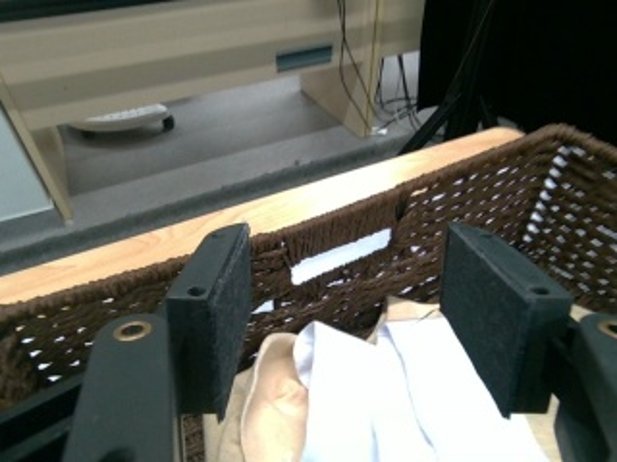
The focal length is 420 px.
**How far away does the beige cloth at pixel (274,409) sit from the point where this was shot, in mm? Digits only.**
244

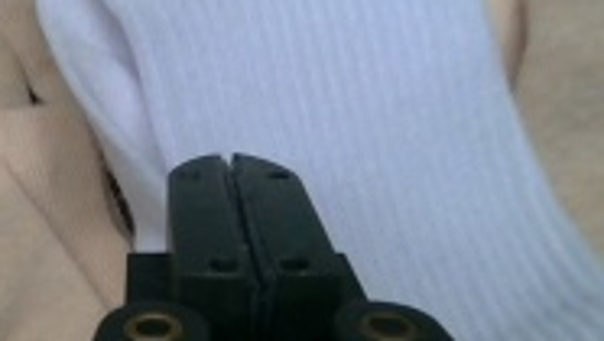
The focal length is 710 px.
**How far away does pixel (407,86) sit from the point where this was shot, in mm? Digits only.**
126

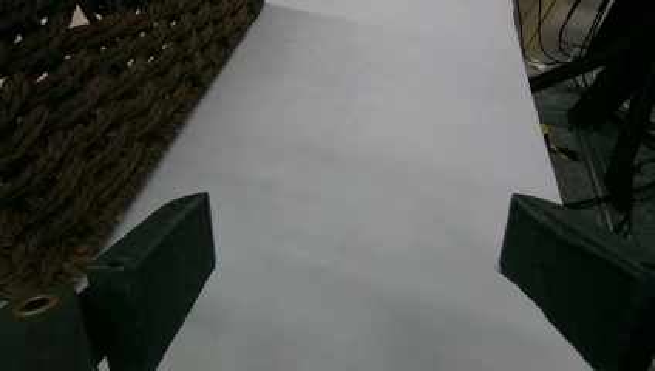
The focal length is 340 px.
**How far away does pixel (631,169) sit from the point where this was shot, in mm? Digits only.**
997

